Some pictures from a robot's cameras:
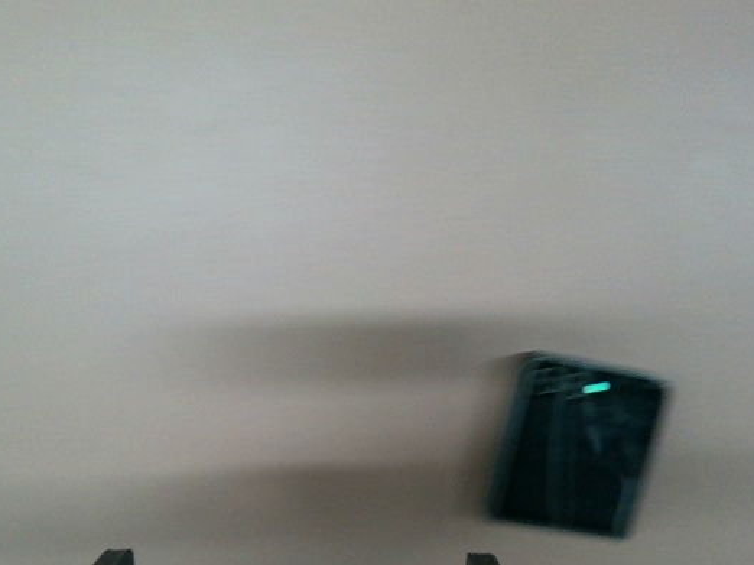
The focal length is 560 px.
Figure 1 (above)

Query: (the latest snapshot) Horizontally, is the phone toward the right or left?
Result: right
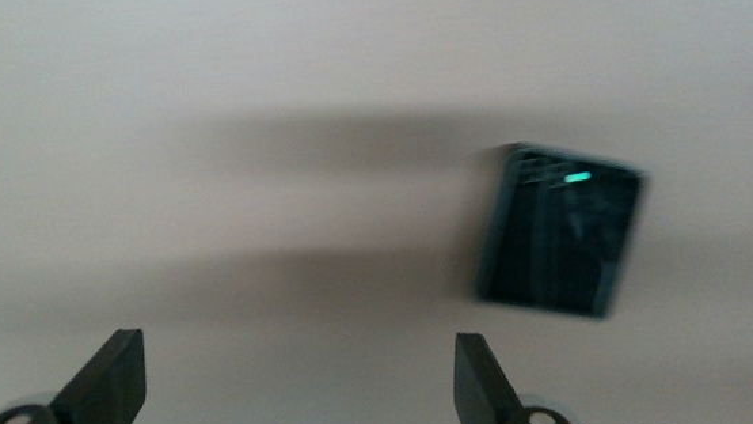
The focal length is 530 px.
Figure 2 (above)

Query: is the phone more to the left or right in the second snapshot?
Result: right
